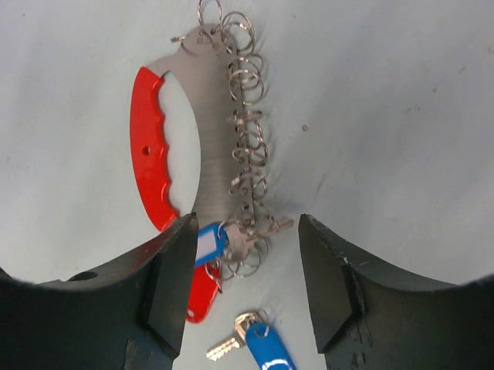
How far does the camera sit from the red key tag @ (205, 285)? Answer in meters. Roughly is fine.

About 0.21 meters from the camera.

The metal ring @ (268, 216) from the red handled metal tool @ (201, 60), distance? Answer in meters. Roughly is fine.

Straight line: 0.11 meters.

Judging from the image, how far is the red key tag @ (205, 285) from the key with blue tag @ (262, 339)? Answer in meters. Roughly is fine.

About 0.05 meters, straight-line.

